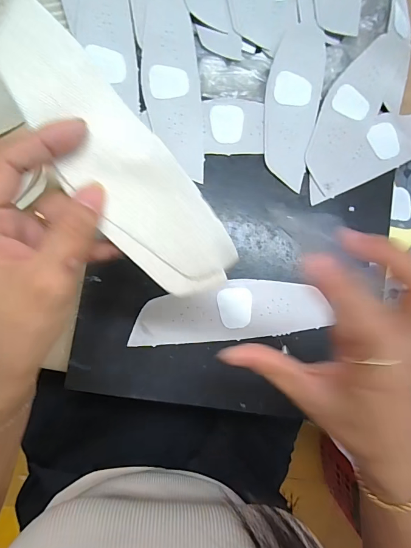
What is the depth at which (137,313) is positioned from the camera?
0.33 meters

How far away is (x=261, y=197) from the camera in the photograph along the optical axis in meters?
0.35

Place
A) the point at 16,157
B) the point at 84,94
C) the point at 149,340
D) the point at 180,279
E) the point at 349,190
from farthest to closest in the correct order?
the point at 349,190, the point at 149,340, the point at 180,279, the point at 84,94, the point at 16,157

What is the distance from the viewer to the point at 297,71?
1.194 ft

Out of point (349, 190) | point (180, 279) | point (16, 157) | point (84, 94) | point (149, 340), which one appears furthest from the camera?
point (349, 190)

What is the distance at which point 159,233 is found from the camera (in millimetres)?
203

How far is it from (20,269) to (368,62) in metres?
0.40

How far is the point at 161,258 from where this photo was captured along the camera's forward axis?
20.7 centimetres

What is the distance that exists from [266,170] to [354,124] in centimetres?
10.8

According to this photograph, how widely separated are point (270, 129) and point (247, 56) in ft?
0.28

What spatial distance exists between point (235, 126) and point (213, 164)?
4.6 cm

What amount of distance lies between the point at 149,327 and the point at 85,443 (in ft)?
0.59

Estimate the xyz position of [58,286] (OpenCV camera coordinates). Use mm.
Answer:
(-69, 6, 164)

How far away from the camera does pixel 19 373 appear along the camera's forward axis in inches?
6.97

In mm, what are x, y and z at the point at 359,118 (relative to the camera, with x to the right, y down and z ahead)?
(162, -163, 367)

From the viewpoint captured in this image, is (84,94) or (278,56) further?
(278,56)

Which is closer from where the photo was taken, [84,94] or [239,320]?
[84,94]

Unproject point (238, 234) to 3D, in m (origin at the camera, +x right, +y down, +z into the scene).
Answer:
(0.032, -0.039, 0.347)

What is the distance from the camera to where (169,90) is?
0.35 meters

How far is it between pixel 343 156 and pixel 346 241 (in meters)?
0.21

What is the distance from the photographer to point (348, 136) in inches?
14.35

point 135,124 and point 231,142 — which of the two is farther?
point 231,142

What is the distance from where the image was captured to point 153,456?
1.232 feet
